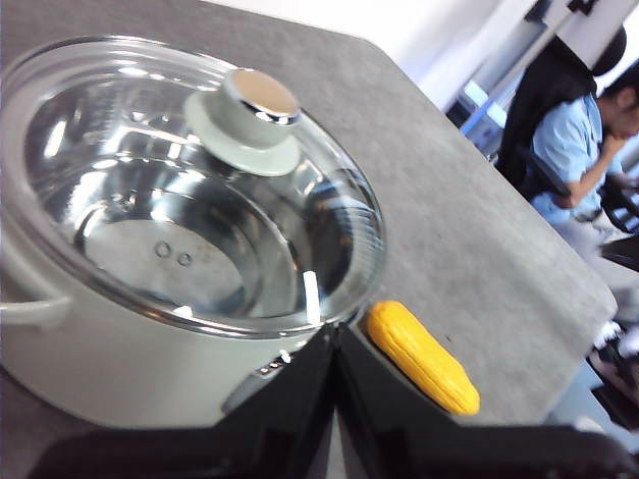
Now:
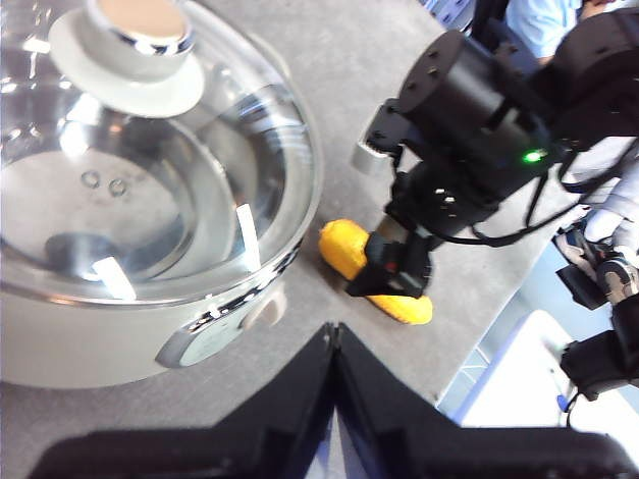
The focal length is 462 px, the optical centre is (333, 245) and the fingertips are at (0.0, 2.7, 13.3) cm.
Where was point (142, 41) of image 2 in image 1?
[262, 111]
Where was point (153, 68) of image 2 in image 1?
[264, 135]
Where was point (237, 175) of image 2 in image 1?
[302, 251]
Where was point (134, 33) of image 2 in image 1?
[257, 104]
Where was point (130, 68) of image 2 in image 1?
[246, 133]
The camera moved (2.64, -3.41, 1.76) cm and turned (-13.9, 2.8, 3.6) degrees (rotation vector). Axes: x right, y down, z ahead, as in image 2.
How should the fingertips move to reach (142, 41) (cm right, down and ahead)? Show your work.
Same point in image 1: (262, 111)
Lens distortion: small
Without the rotation = (262, 111) rotated by (13.9, -2.8, -3.6) degrees = (216, -18)
Parallax in x = 216 - 142 = 74 px
Pixels from centre = 216 - 333 = -117 px
Depth = (focal length * move right - pixels from centre * move ahead) / parallax = (462 * 2.64 - (-117) * 1.76) / 74 = (1219.68 - (-205.92)) / 74 = 1425.6 / 74 = 19.3 cm
Right of the camera = (x - centre x) * depth / focal length = (142 - 333) * 19.3 / 462 = -8.0 cm
Down from the camera = (y - centre y) * depth / focal length = (41 - 245) * 19.3 / 462 = -8.5 cm
Offset = (right, down, depth) - fingertips = (-8.0, -8.5, 19.3) - (0.0, 2.7, 13.3) = (-8.0, -11.2, 6.0) cm
If I closed now, would that point be between the fingertips? no
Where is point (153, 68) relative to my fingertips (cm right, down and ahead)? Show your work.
Same point in image 1: (264, 135)
Lens distortion: small
Without the rotation = (264, 135) rotated by (13.9, -2.8, -3.6) degrees = (222, 11)
Parallax in x = 222 - 153 = 69 px
Pixels from centre = 222 - 333 = -111 px
Depth = (focal length * move right - pixels from centre * move ahead) / parallax = (462 * 2.64 - (-111) * 1.76) / 69 = (1219.68 - (-195.36)) / 69 = 1415.04 / 69 = 20.5 cm
Right of the camera = (x - centre x) * depth / focal length = (153 - 333) * 20.5 / 462 = -8.0 cm
Down from the camera = (y - centre y) * depth / focal length = (68 - 245) * 20.5 / 462 = -7.9 cm
Offset = (right, down, depth) - fingertips = (-8.0, -7.9, 20.5) - (0.0, 2.7, 13.3) = (-8.0, -10.6, 7.2) cm
If I closed now, would that point be between the fingertips? no
